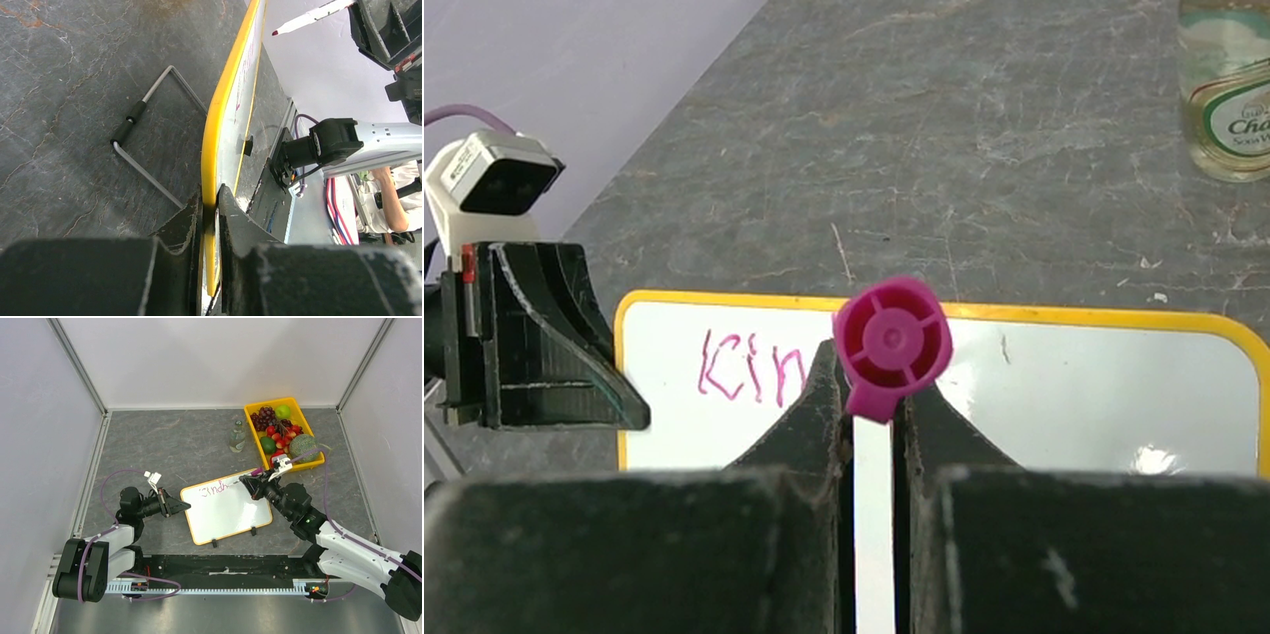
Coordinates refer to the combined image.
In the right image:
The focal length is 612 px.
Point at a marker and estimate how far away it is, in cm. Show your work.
Location: (890, 347)
Edge pixels: (882, 283), (903, 397)
Size in pixels = sqrt((903 - 882)^2 + (397 - 283)^2) = 116 px
Real size: about 1.7 cm
Distance from the camera = focal length * real size / size in pixels = 612 * 1.7 / 116 = 9.0 cm
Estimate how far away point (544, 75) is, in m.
0.685
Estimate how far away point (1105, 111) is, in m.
0.441
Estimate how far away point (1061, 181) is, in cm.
42.2
